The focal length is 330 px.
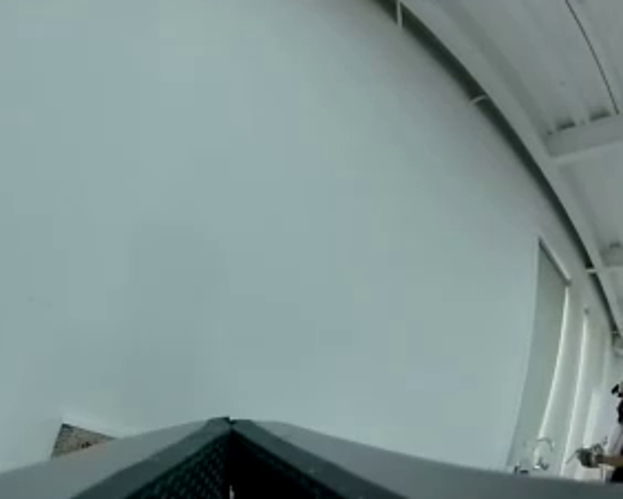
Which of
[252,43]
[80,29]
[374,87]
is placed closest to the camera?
[80,29]

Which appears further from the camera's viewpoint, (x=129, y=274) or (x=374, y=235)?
(x=374, y=235)

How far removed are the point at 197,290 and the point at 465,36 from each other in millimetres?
1770

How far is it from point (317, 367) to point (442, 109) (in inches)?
54.86

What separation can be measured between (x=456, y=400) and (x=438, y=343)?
0.32 metres

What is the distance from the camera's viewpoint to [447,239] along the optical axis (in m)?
1.44

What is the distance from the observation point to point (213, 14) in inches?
34.71

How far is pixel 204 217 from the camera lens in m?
0.79

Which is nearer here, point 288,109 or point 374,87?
point 288,109

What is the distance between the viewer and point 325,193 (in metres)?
1.04

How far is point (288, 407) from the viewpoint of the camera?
2.863 feet

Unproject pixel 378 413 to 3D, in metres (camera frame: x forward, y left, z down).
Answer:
(1.088, -0.245, 0.554)

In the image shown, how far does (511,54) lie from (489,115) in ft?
1.53

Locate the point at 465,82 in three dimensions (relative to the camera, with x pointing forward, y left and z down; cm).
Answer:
(184.1, -92.9, -95.9)

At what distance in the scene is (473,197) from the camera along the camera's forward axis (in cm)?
165.8

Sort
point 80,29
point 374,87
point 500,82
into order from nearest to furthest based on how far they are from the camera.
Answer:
1. point 80,29
2. point 374,87
3. point 500,82

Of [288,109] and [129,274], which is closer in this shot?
[129,274]

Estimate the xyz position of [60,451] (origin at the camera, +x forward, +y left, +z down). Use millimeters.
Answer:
(495, 495, 430)

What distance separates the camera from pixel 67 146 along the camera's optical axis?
595 millimetres

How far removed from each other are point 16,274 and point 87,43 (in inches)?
23.92

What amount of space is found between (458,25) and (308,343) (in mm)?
1662

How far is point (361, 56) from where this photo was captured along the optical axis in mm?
1282

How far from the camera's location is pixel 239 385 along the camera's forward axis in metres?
0.79
